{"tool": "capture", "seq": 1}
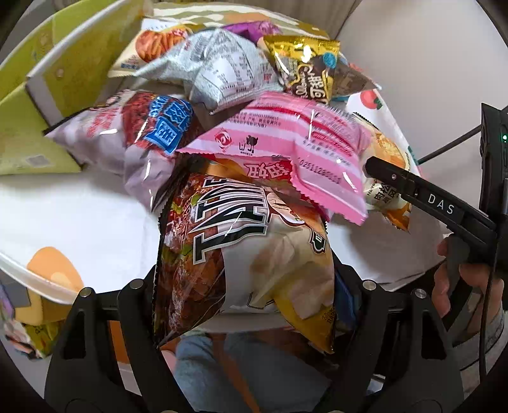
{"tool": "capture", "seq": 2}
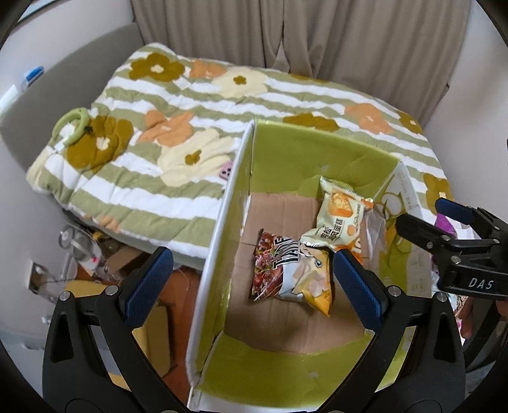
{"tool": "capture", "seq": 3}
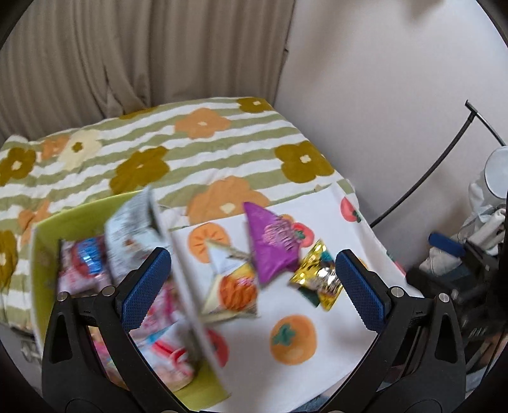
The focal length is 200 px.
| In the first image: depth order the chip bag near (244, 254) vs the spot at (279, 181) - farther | The spot at (279, 181). |
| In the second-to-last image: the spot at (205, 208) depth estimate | 509 millimeters. |
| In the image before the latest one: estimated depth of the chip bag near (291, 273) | 203 millimeters. |
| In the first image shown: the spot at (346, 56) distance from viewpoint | 922 millimeters. |
